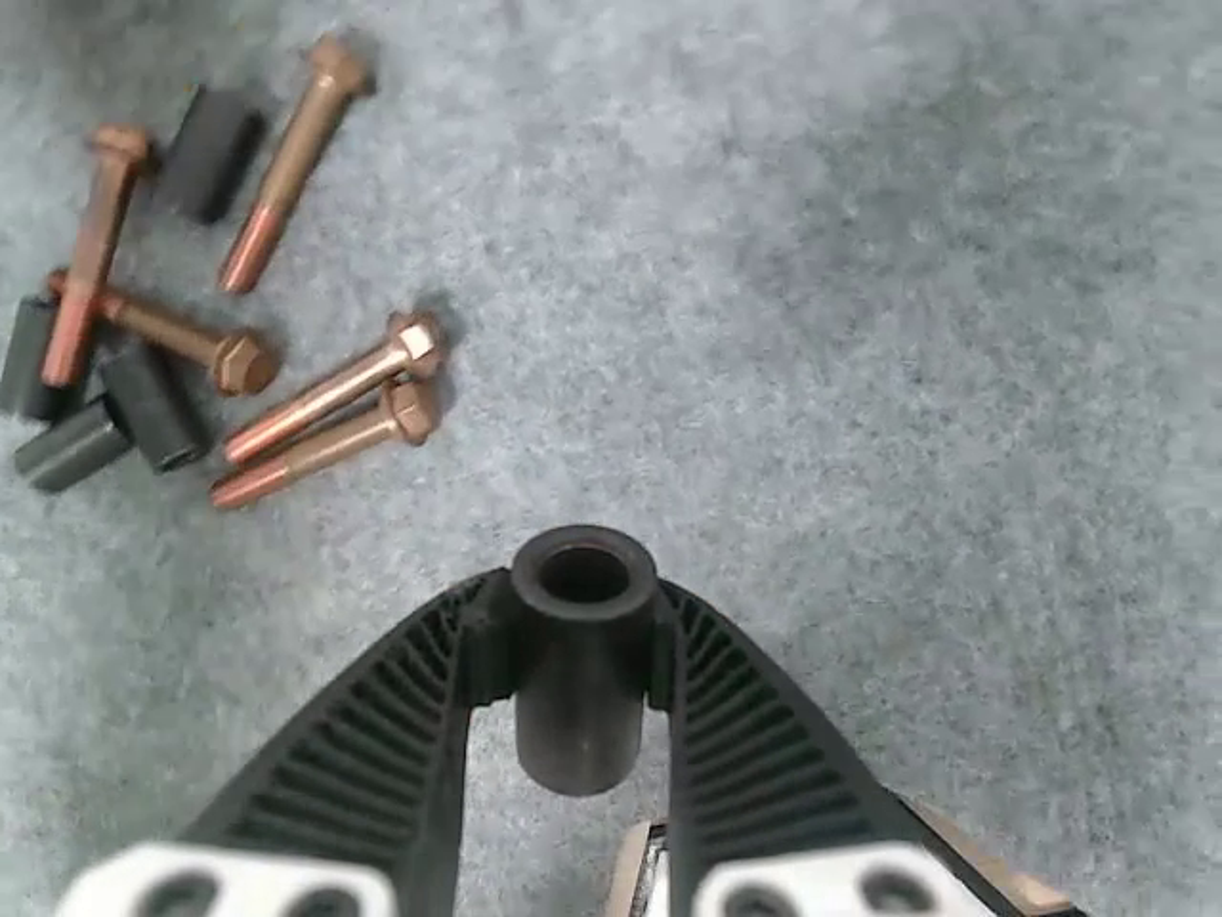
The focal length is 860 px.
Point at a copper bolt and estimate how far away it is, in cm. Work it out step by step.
Location: (340, 75)
Endpoints: (250, 289), (349, 51)
Size in pixels = √((349 − 250)² + (289 − 51)²) = 258 px
True size ≈ 7.2 cm
Distance from the camera = focal length × true size / size in pixels = 860 × 7.2 / 258 = 24.0 cm
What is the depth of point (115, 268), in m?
0.259
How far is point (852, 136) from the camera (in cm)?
23.0
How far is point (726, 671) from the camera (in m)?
0.111
